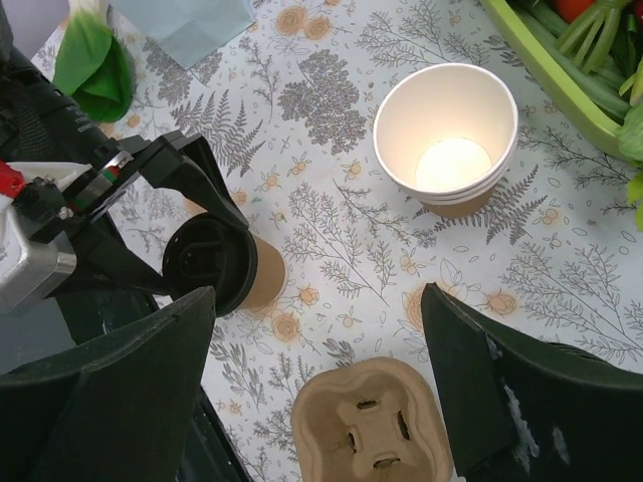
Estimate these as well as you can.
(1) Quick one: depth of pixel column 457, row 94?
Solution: In camera coordinates, pixel column 457, row 94 has a depth of 27.0cm.
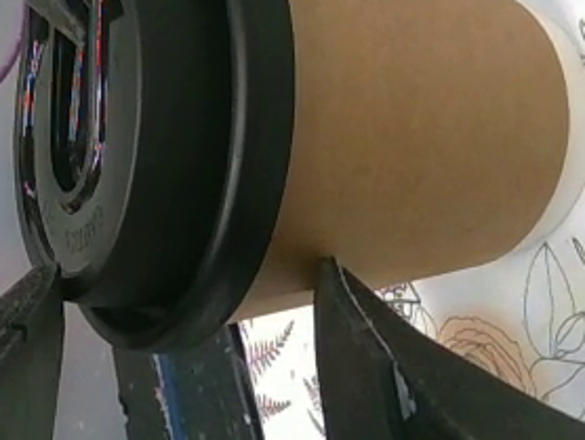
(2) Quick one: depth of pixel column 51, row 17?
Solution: In camera coordinates, pixel column 51, row 17 has a depth of 14.3cm.
